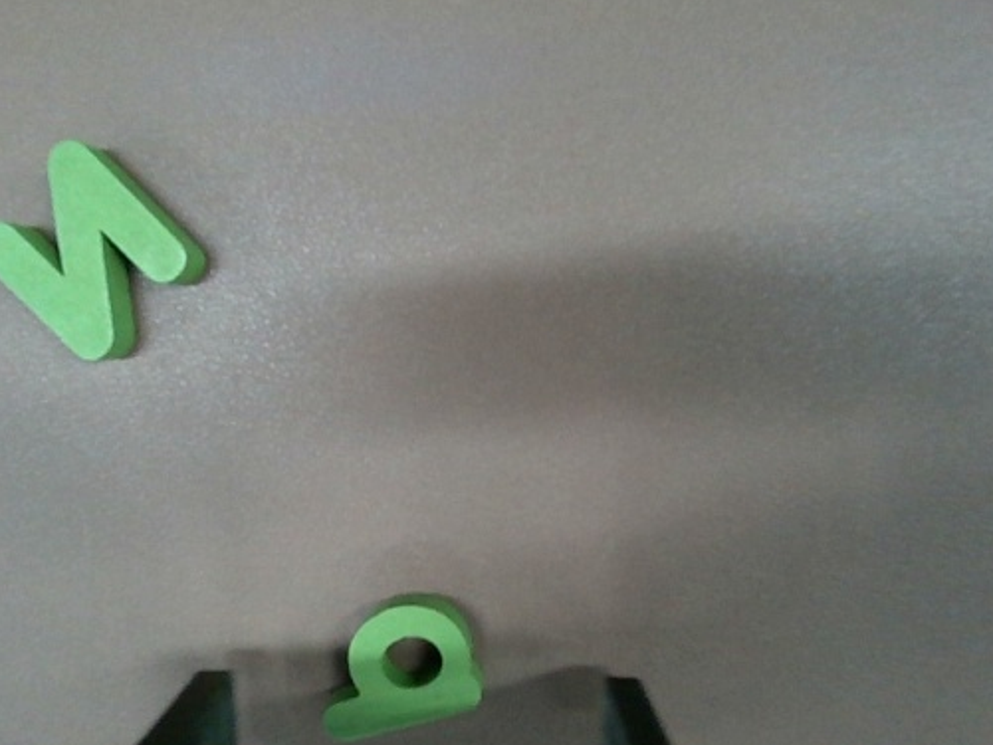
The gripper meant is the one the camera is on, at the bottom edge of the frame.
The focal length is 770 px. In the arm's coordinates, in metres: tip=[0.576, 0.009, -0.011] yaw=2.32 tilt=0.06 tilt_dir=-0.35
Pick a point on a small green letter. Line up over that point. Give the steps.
Small green letter: at (403, 666)
Going straight down, the gripper lands at: (417, 724)
Offset right in the image: about -0.002 m
Offset up in the image: about 0.015 m
Image right, in the arm's axes = (cos(yaw), sin(yaw)) = (cos(2.32), sin(2.32)) = (-0.681, 0.732)
Image up, in the arm's axes = (-sin(yaw), cos(yaw)) = (-0.732, -0.681)
Move = offset right * image right + offset up * image up = -0.002 * (-0.681, 0.732) + 0.015 * (-0.732, -0.681) = (-0.010, -0.012) m
Goal = tip + move = (0.576, 0.009) + (-0.010, -0.012) = (0.566, -0.003) m
Length of the move = sqrt((-0.010)^2 + (-0.012)^2) = 0.016 m
Lined up before moving (within 0.02 m)? 0.016 < 0.02, so yes
